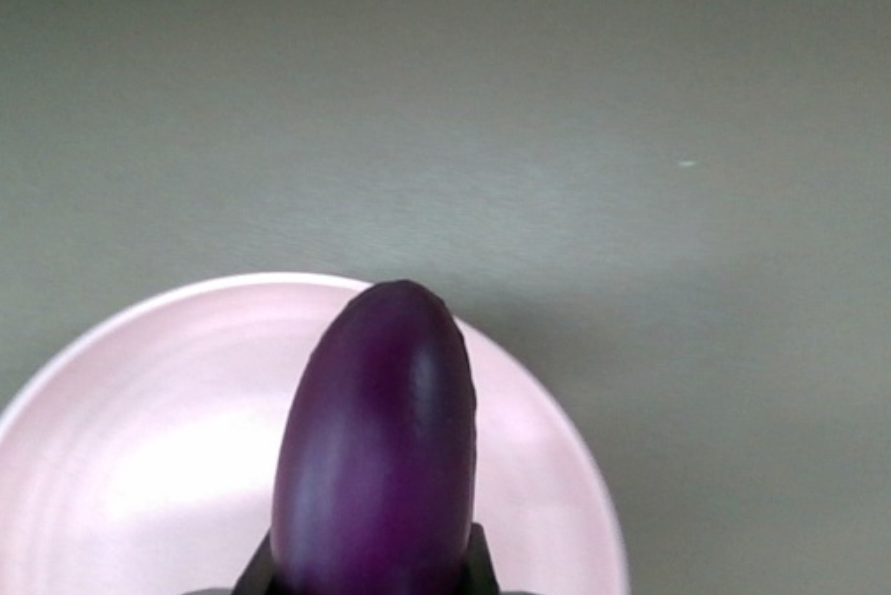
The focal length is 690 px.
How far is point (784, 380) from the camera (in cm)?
22.5
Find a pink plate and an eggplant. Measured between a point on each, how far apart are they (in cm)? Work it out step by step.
Pink plate: pixel (117, 491), depth ≈ 21.1 cm
Eggplant: pixel (374, 474), depth ≈ 11.5 cm
Difference in the image plane ≈ 9.1 cm
Depth difference = 21.1 - 11.5 = 9.6 cm
Total distance = √(difference in the image plane² + depth difference²) = √(9.1² + 9.6²) = 13.2 cm
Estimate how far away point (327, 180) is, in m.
0.220
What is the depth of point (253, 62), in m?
0.220
